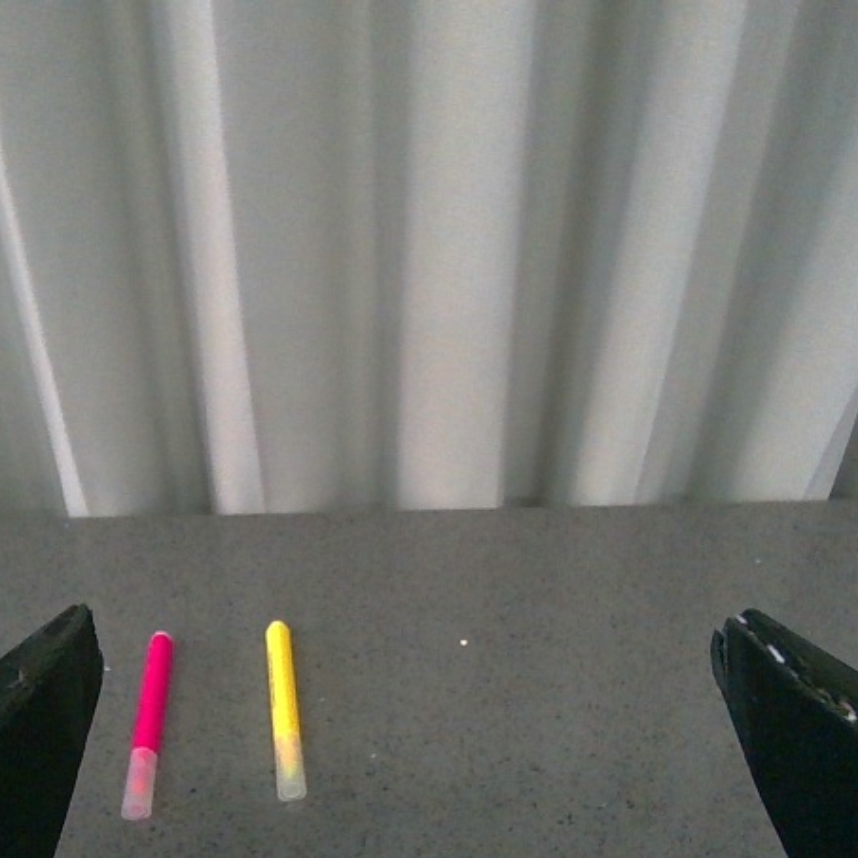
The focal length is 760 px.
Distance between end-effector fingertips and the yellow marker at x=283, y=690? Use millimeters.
About 387mm straight-line.
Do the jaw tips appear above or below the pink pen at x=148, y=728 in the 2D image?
The jaw tips appear above the pink pen at x=148, y=728 in the 2D image.
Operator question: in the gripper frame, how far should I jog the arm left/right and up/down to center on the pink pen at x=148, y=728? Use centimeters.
The alignment correction needed for the pink pen at x=148, y=728 in the gripper's frame is 11.9cm left and 28.7cm down.
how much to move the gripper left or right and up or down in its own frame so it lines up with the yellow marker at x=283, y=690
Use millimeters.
It's 42mm left and 285mm down in the gripper's frame.
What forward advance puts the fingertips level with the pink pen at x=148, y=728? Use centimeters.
Approximately 23.0cm.
